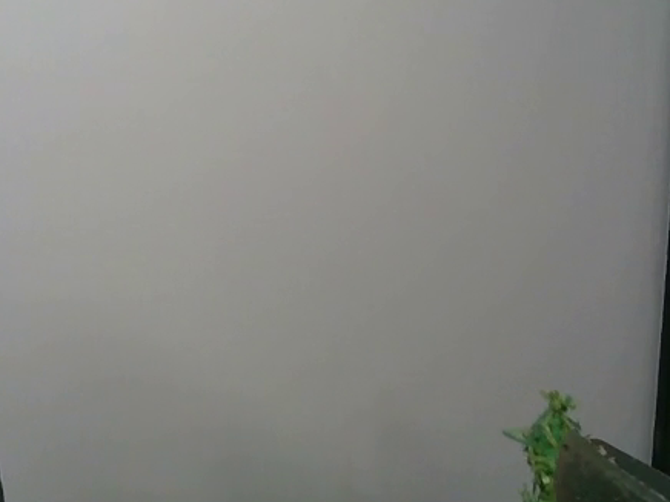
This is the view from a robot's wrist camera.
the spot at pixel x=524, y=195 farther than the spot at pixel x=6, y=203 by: 16 cm.
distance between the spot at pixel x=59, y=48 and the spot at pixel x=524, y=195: 43 cm.
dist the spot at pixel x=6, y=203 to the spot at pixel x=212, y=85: 19 cm.
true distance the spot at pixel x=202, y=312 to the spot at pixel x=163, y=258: 6 cm.
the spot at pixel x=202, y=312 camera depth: 51 cm.
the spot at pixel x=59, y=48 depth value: 44 cm.
